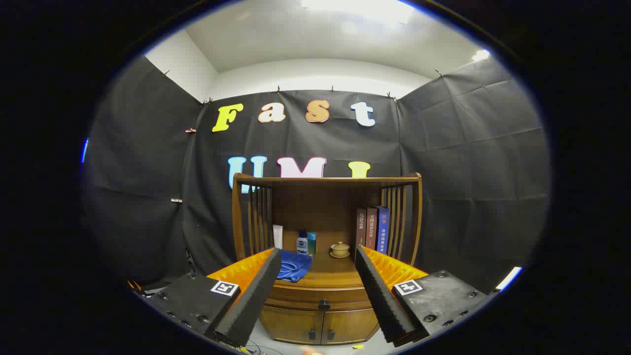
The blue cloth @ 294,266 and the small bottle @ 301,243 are 9 inches apart.
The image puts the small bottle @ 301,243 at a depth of 27 inches.
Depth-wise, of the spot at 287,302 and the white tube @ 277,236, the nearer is the spot at 287,302.
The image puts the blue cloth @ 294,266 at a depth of 18 inches.
